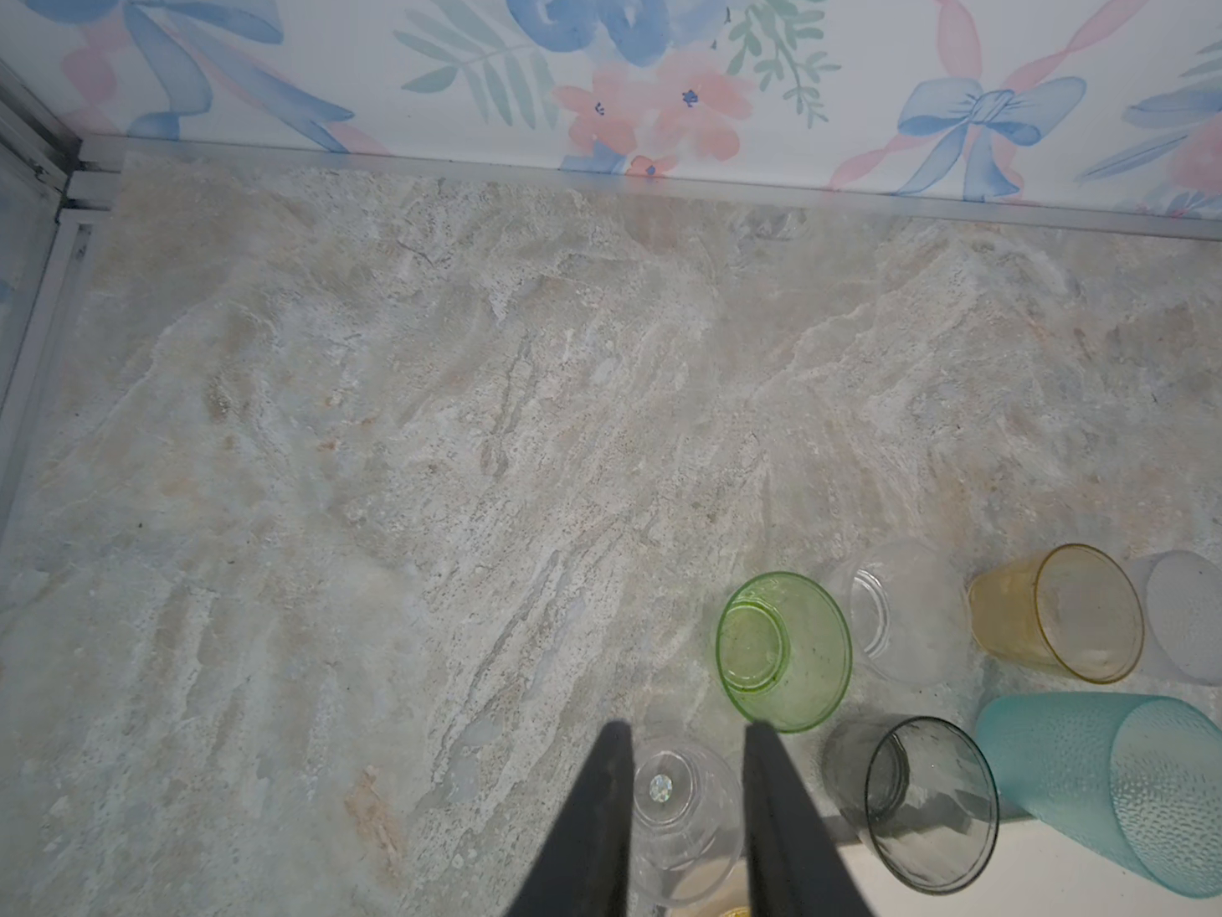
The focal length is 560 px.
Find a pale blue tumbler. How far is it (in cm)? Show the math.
Pixel: (1121, 768)
Endpoints: (1084, 844), (1163, 697)
Size in pixels = sqrt((1163 - 1084)^2 + (844 - 697)^2) = 167 px
Real size ≈ 8.1 cm
Distance = focal length * real size / size in pixels = 560 * 8.1 / 167 = 27.2 cm
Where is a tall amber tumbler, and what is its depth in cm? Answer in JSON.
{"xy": [1055, 608], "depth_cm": 32.6}
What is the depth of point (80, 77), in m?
0.362
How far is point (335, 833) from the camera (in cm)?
29.3
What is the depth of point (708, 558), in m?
0.372
